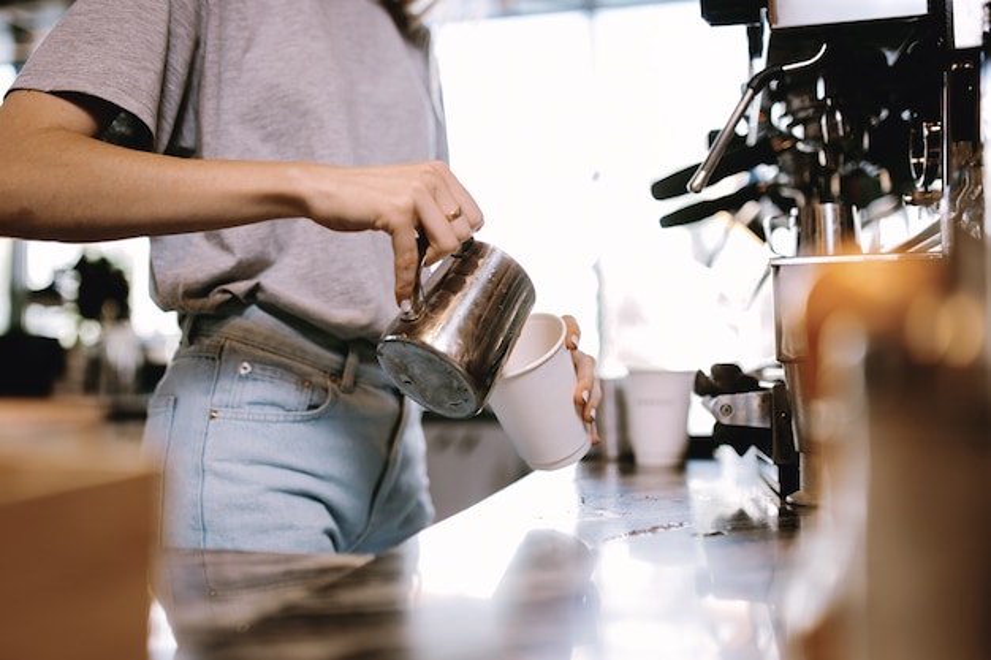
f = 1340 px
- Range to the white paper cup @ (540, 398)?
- The camera is 94.8 centimeters from the white paper cup @ (540, 398).
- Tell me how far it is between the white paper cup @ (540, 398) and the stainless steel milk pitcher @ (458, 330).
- About 17.6 centimeters, straight-line.
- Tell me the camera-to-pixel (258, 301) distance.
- It's about 94.4 centimeters away.
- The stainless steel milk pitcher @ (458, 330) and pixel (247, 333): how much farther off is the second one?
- I'd say 15.3 centimeters.
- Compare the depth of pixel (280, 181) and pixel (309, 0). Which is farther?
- Probably pixel (309, 0).
